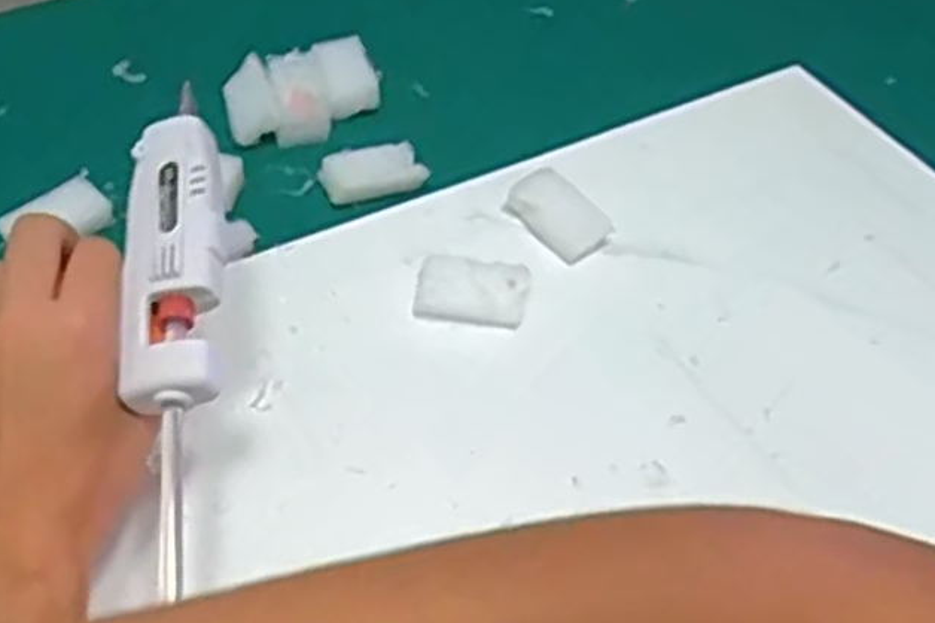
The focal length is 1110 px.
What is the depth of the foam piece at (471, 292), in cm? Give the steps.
Opposite edges: (416, 284), (527, 298)
Actual size ≈ 5.3 cm
Size in the image = sqrt((527 - 416)^2 + (298 - 284)^2) = 112 px
Distance from the camera = focal length * actual size / size in the image = 1110 * 5.3 / 112 = 52.5 cm
